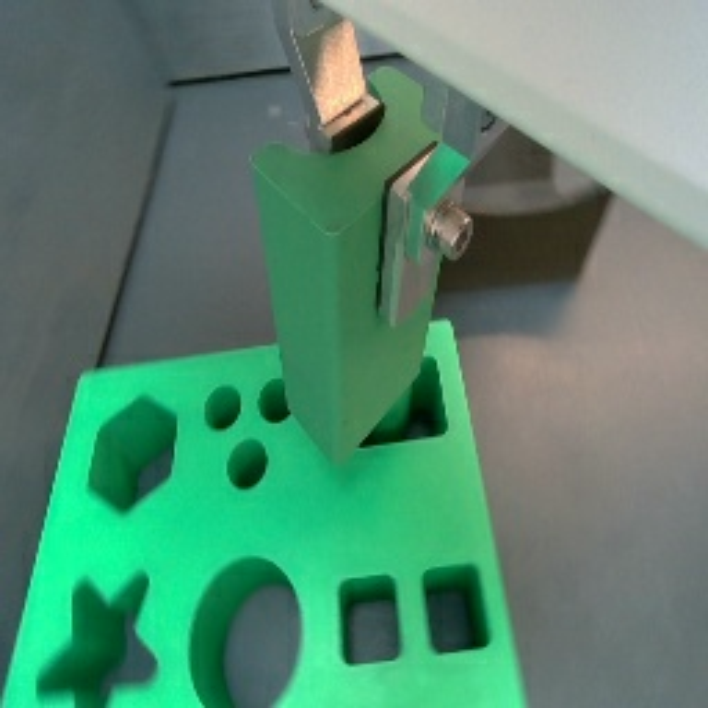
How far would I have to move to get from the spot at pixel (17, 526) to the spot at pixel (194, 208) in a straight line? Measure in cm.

About 23.0 cm

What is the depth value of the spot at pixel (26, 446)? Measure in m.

About 0.270 m

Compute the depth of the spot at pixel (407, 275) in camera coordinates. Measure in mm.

About 139 mm

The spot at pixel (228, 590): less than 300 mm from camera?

Yes

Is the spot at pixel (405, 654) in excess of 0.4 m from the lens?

No

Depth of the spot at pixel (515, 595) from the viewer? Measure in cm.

About 23.7 cm

